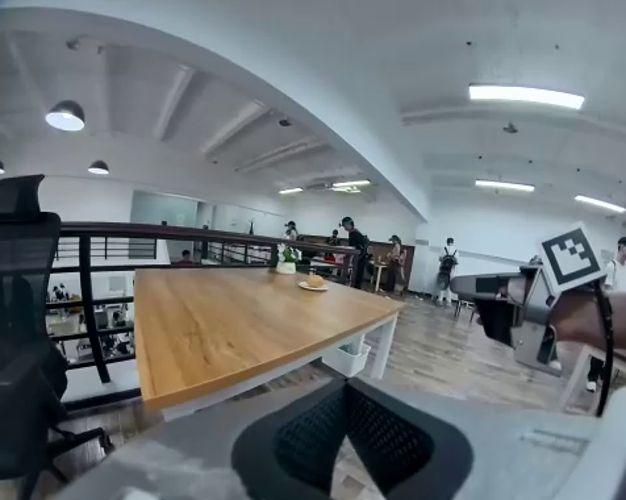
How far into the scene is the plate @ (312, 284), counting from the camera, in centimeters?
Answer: 96.6 centimeters
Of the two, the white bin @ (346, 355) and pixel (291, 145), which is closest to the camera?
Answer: the white bin @ (346, 355)
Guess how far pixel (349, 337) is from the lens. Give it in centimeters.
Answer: 55.2 centimeters
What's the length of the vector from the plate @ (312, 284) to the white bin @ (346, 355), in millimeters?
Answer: 749 millimeters
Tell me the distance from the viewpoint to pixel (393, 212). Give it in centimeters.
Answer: 547.8 centimeters
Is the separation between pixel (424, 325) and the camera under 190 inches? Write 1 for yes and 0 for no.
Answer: 1
